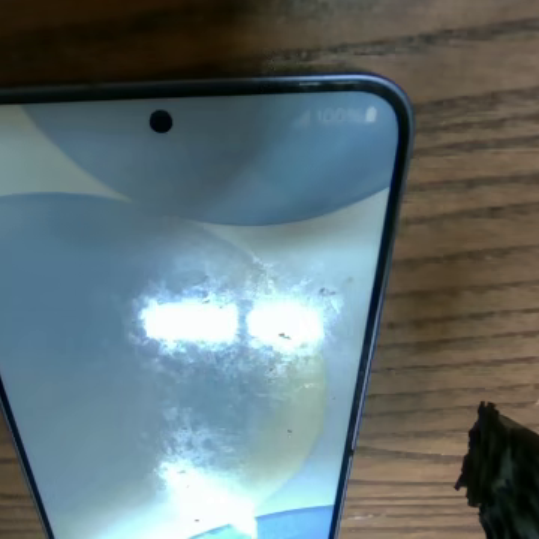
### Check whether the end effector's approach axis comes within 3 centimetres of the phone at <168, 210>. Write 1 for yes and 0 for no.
0

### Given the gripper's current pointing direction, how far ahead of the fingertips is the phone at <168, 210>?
0.6 centimetres ahead.

